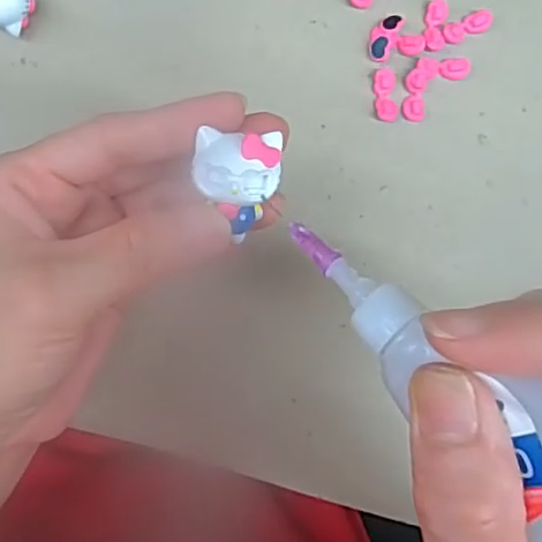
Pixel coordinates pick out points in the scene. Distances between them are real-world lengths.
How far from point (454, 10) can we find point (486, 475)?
23.5cm

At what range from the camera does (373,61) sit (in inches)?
12.07

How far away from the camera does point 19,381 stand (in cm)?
17.8

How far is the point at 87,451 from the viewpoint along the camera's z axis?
0.36 metres

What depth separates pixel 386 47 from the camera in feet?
1.00

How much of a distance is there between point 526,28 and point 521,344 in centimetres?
22.7

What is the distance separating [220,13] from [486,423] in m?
0.22

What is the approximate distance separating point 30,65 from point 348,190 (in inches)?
6.22

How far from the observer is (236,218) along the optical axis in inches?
7.75

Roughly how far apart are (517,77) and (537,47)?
0.73 inches

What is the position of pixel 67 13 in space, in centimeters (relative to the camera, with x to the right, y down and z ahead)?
(-9.4, -12.0, 28.5)

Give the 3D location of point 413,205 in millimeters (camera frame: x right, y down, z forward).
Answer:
(64, -32, 317)

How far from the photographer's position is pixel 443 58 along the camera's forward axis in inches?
12.23

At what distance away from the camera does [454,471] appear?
0.15m

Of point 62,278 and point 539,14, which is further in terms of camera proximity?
point 539,14

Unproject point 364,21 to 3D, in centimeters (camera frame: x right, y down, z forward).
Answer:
(4.4, -11.8, 30.5)

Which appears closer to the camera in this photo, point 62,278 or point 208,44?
point 62,278

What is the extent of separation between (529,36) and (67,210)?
23.9cm

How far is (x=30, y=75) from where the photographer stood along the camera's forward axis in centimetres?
28.4

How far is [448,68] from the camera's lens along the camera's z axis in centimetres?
31.1
